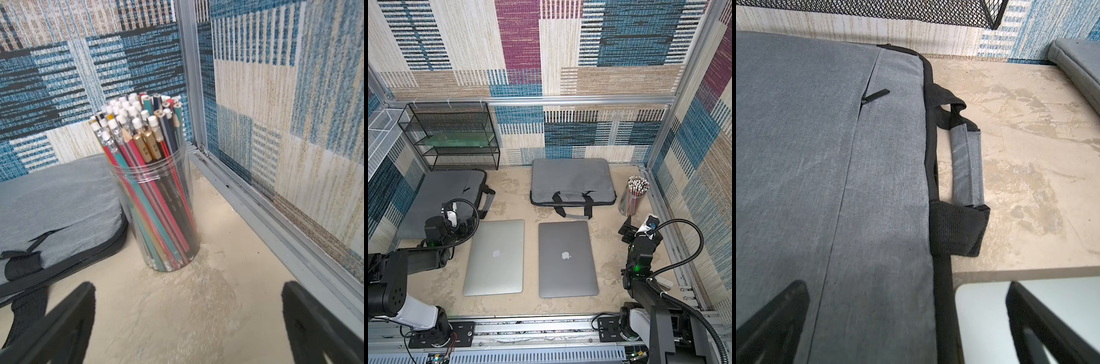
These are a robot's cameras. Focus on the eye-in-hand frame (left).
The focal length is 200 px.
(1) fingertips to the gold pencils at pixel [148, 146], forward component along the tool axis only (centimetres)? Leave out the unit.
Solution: 10.6
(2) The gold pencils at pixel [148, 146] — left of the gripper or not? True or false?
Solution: true
